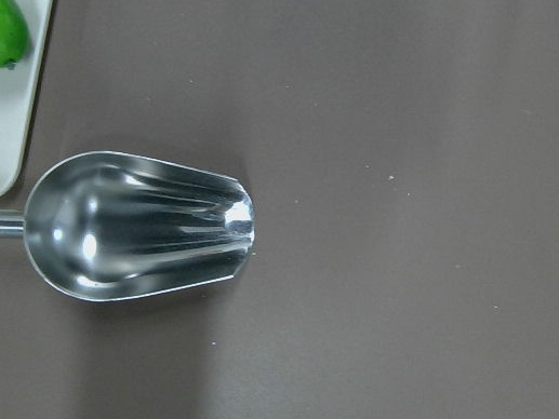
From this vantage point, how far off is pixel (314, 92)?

I'd say 36.2 centimeters.

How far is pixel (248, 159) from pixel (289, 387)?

Estimated: 17.0 centimeters.

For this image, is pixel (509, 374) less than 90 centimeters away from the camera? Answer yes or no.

yes

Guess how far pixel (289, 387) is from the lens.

It's about 36.9 centimeters away.

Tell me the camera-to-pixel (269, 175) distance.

Looks like 36.4 centimeters.

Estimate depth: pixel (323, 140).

The camera is 36.3 centimeters from pixel (323, 140).

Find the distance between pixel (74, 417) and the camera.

The camera is 37.0 centimeters from pixel (74, 417).

